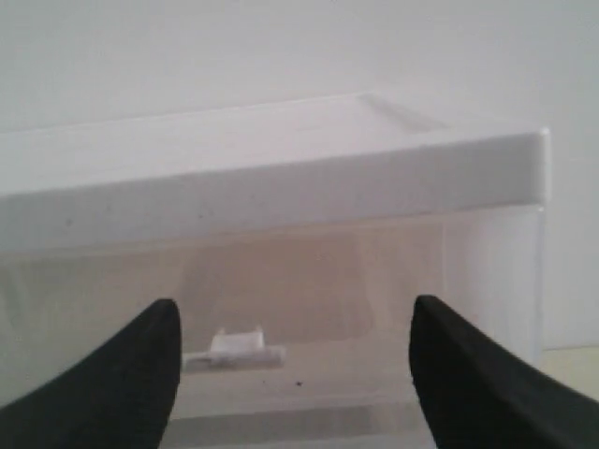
Along the camera's viewing axis, the spot at (382, 158) is 12 cm out.
Between the spot at (445, 103) and the spot at (82, 326), the nearer to the camera turns out to be the spot at (82, 326).
The camera is separated from the spot at (33, 396) by 7 cm.
The distance separating the spot at (382, 158) and the spot at (51, 69) is roughly 33 cm.
In the depth comparison of the spot at (129, 123) and the spot at (22, 321), the closer one is the spot at (22, 321).
